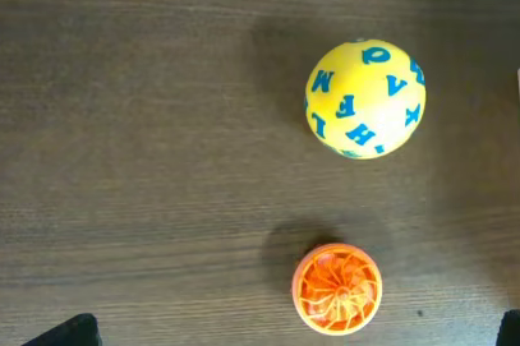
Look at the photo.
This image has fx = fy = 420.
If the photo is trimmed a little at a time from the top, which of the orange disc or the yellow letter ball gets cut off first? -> the yellow letter ball
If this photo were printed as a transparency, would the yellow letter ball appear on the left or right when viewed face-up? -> right
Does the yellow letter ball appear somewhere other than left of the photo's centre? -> yes
